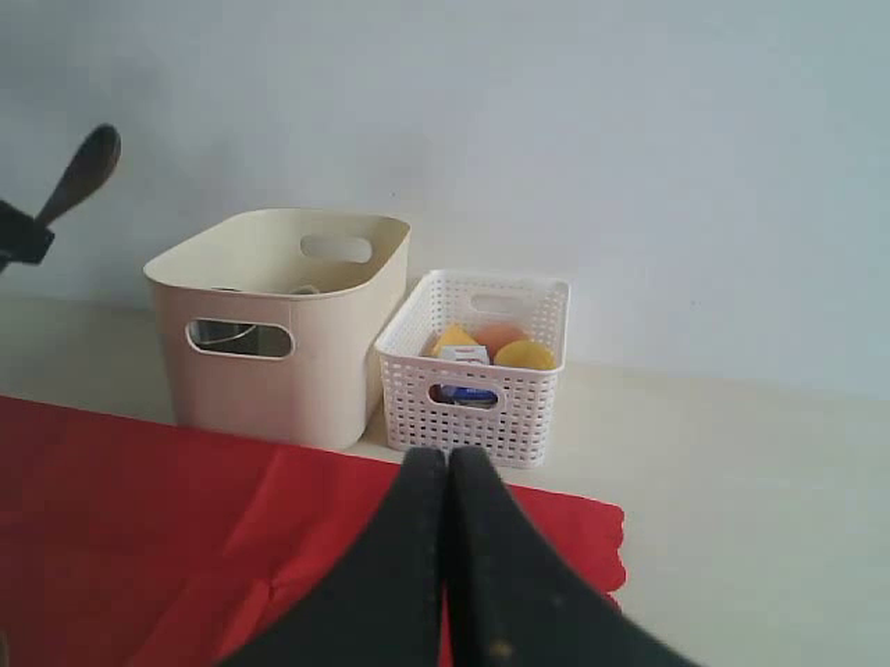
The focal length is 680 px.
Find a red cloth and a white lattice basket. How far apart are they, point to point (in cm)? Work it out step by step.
Red cloth: pixel (159, 542), depth ≈ 43.8 cm
White lattice basket: pixel (511, 430), depth ≈ 52.6 cm
Offset across the image ≈ 23.8 cm
Depth offset = 52.6 - 43.8 = 8.8 cm
Total distance = √(offset across the image² + depth offset²) = √(23.8² + 8.8²) = 25.4 cm
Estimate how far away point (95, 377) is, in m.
0.662
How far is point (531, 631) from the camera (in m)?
0.066
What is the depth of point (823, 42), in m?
0.553
